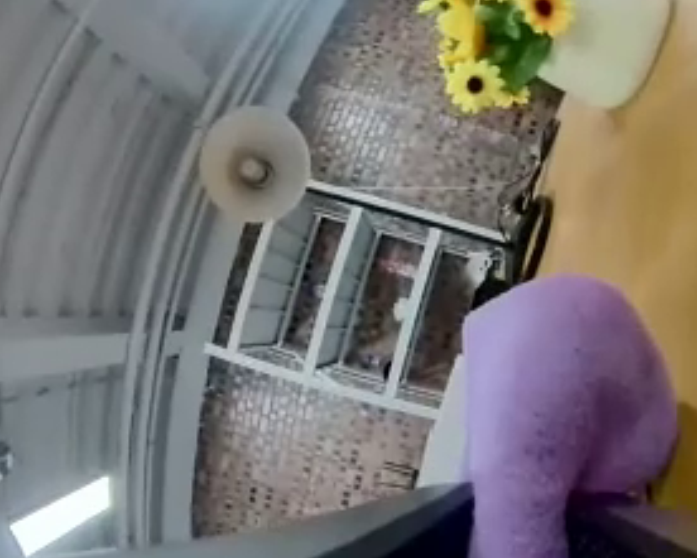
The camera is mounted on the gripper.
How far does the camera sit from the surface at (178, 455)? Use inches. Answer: around 115.7 inches
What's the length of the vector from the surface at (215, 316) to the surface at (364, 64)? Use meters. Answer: around 2.137 meters
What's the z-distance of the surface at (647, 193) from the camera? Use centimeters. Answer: around 17.0 centimeters
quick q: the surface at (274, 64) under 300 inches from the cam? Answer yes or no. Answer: yes
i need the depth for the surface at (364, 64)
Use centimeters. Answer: around 283.7 centimeters
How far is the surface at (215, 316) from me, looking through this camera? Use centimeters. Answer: around 291.7 centimeters
